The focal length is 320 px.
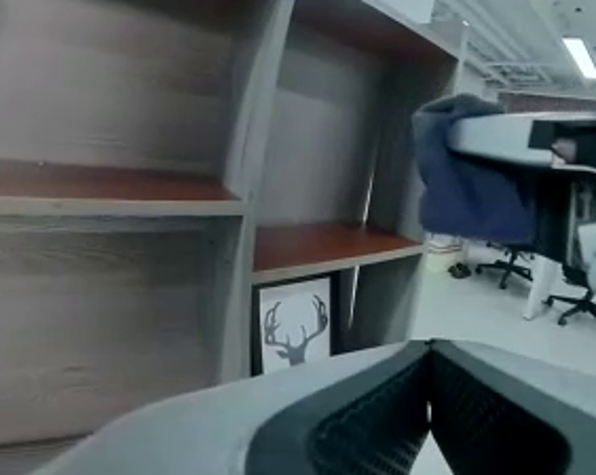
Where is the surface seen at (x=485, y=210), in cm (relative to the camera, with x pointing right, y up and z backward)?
(11.5, 1.5, -17.6)

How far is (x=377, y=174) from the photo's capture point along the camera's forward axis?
0.50m

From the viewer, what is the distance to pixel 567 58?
270.1 centimetres

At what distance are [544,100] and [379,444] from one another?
603.0 cm

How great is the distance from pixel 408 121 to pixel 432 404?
0.42m

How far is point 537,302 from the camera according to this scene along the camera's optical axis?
2.03 metres

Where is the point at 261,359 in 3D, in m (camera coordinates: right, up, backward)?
(-0.060, -0.180, -0.497)

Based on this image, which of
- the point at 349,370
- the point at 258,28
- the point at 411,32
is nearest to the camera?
the point at 349,370

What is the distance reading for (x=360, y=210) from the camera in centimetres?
52.1

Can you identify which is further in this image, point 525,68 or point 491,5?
point 525,68

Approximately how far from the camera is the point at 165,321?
42.6cm

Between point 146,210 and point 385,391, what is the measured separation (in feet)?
0.72

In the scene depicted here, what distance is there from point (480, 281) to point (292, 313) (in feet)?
9.15

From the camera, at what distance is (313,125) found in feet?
1.44

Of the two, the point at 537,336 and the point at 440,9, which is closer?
the point at 537,336

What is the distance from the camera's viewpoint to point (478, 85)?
13.971 ft

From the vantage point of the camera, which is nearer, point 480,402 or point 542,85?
point 480,402

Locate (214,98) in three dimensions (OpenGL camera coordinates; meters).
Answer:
(-0.101, 0.151, -0.359)

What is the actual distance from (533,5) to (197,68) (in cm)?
324.5

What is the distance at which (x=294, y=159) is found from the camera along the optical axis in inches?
17.48

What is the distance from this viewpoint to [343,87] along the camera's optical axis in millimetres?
437

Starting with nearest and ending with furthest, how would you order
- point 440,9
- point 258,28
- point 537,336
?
point 258,28, point 537,336, point 440,9

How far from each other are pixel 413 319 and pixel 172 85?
1.452ft
